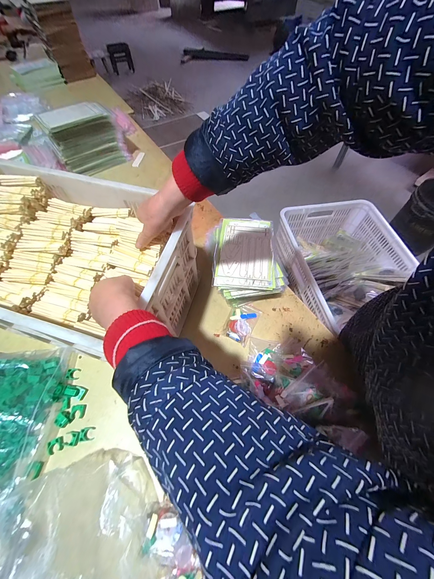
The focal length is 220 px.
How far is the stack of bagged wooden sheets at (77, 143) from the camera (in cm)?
83.9
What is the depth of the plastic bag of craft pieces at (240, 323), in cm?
57.6
